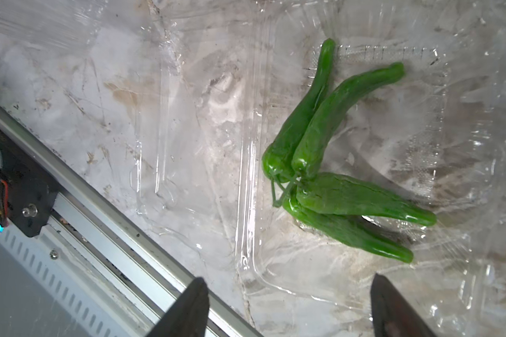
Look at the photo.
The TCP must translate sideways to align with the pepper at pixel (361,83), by 1.9 inches right.
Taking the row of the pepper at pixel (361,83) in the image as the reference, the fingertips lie below it.
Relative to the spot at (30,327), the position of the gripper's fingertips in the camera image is higher.
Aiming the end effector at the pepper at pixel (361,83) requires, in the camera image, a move up.
